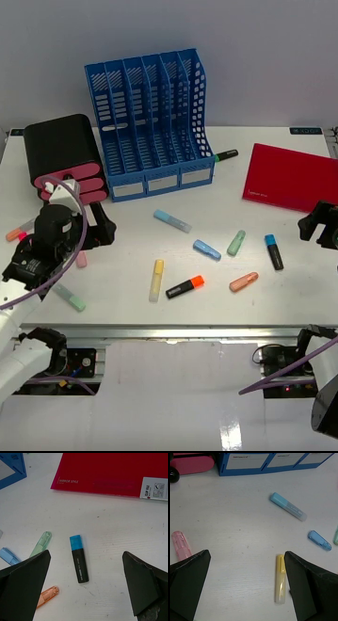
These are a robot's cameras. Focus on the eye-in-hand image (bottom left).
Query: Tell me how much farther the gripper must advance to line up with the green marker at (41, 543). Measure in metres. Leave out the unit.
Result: 0.121
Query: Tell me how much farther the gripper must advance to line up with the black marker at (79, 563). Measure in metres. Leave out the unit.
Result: 0.066
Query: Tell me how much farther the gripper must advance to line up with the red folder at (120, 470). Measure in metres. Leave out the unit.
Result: 0.248
